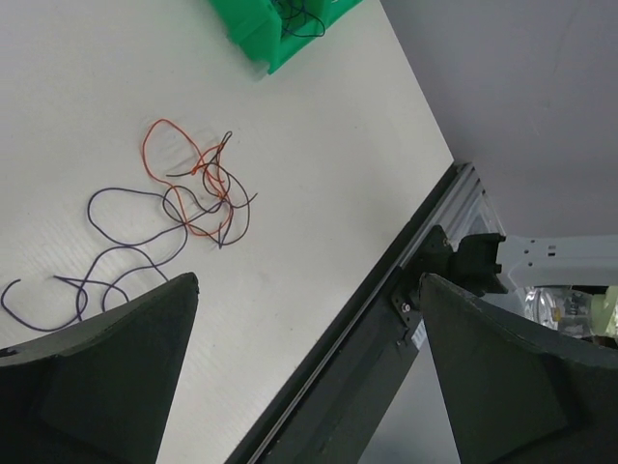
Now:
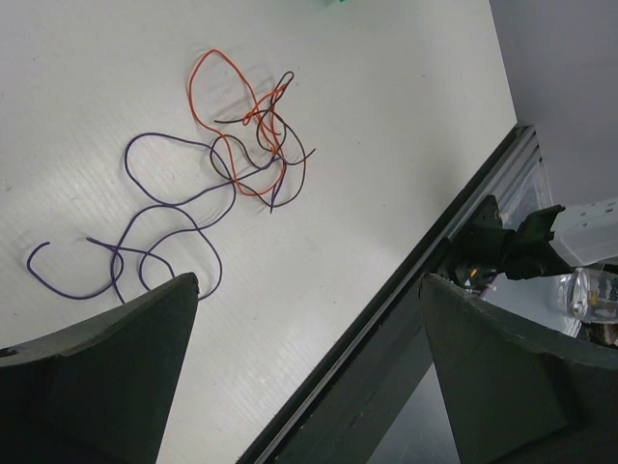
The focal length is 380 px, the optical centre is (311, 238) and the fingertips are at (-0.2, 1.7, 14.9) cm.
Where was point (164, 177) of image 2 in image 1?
[123, 223]
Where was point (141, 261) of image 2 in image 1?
[104, 296]
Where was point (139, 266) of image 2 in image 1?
[102, 300]
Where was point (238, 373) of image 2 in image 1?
[202, 399]
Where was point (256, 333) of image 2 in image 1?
[216, 360]
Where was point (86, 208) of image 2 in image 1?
[54, 252]
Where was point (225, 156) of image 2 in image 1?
[176, 203]
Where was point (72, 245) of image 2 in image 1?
[42, 283]
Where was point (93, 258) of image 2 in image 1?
[60, 294]
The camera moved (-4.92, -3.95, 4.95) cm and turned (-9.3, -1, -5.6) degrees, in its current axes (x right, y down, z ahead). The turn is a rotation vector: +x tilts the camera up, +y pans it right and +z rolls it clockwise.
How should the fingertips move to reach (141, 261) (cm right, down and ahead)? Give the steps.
In image 1: (104, 296)
Lens distortion: small
With the camera's turn undone = (104, 296) rotated by (9.3, 1, 5.6) degrees = (112, 214)
Disparity in y = 214 - 261 = -47 px
Pixels from centre = 214 - 238 = -24 px
Depth = (focal length · move down - pixels from centre · move ahead) / disparity = (380 · (-3.95) - (-24) · 4.95) / (-47) = (-1501 - (-118.8)) / (-47) = -1382.2 / (-47) = 29.4 cm
Right of the camera = (x - centre x) · depth / focal length = (141 - 311) · 29.4 / 380 = -13.2 cm
Down from the camera = (y - centre y) · depth / focal length = (261 - 238) · 29.4 / 380 = 1.8 cm
From the fingertips = (right, down, depth) - fingertips = (-13.2, 1.8, 29.4) - (-0.2, 1.7, 14.9) = (-13.0, 0.1, 14.5) cm
If I closed now, would that point be between the fingertips? no
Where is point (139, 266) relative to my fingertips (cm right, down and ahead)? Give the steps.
In image 1: (102, 300)
Lens distortion: small
With the camera's turn undone = (102, 300) rotated by (9.3, 1, 5.6) degrees = (110, 218)
Disparity in y = 218 - 266 = -48 px
Pixels from centre = 218 - 238 = -20 px
Depth = (focal length · move down - pixels from centre · move ahead) / disparity = (380 · (-3.95) - (-20) · 4.95) / (-48) = (-1501 - (-99)) / (-48) = -1402 / (-48) = 29.2 cm
Right of the camera = (x - centre x) · depth / focal length = (139 - 311) · 29.2 / 380 = -13.2 cm
Down from the camera = (y - centre y) · depth / focal length = (266 - 238) · 29.2 / 380 = 2.2 cm
From the fingertips = (right, down, depth) - fingertips = (-13.2, 2.2, 29.2) - (-0.2, 1.7, 14.9) = (-13.0, 0.5, 14.3) cm
If I closed now, would that point be between the fingertips? no
